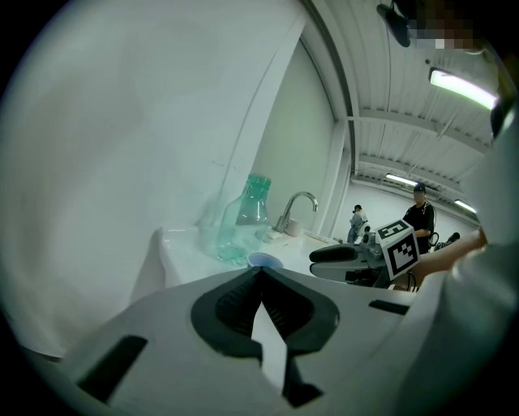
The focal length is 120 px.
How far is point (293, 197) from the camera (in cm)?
60.2
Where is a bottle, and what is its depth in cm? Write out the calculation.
Position in the image: (243, 223)
Edge pixels: (224, 213), (267, 225)
Size in the image = √((267 - 224)² + (225 - 213)²) = 45 px
True size ≈ 12.0 cm
Depth = focal length · true size / size in the image = 120 · 12.0 / 45 = 32.0 cm
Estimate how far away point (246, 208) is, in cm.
30.1
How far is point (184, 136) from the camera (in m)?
0.25
